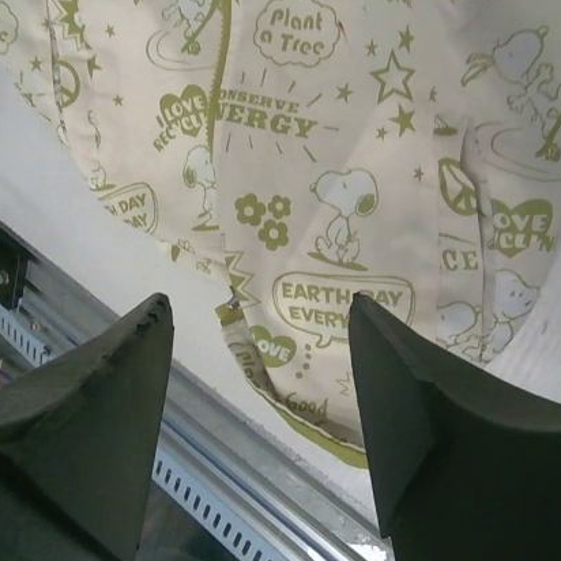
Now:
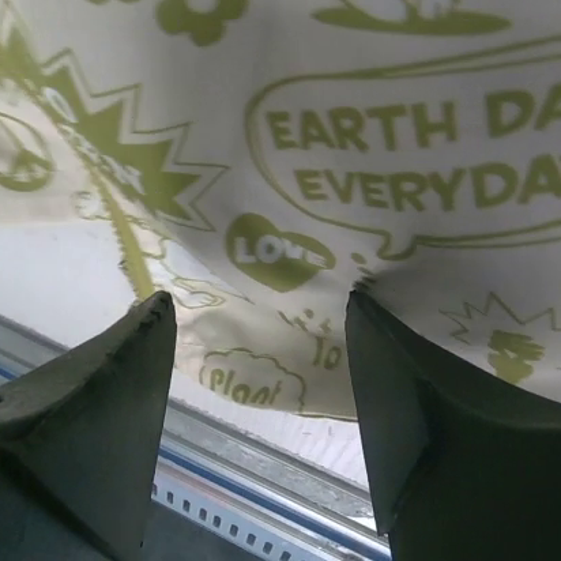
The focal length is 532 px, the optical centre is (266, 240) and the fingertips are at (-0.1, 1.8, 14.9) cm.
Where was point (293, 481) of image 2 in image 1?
[316, 506]
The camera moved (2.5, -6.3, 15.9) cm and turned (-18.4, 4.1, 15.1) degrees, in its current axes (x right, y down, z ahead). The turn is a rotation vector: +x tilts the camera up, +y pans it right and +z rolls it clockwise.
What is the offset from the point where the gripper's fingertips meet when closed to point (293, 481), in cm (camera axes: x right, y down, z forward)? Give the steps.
Same point in image 1: (316, 506)
Lens distortion: small
Corrected for the turn = (316, 506) rotated by (18.4, -4.1, -15.1) degrees = (315, 302)
Disparity in y = 302 - 481 = -179 px
Pixels from centre = 302 - 240 = 62 px
Depth = (focal length * move down - pixels from centre * move ahead) / disparity = (532 * (-6.3) - 62 * 15.9) / (-179) = (-3351.6 - 985.8) / (-179) = -4337.4 / (-179) = 24.2 cm
Right of the camera = (x - centre x) * depth / focal length = (293 - 266) * 24.2 / 532 = 1.2 cm
Down from the camera = (y - centre y) * depth / focal length = (481 - 240) * 24.2 / 532 = 11.0 cm
From the fingertips = (right, down, depth) - fingertips = (1.2, 11.0, 24.2) - (-0.1, 1.8, 14.9) = (1.3, 9.2, 9.3) cm
Between the fingers? no
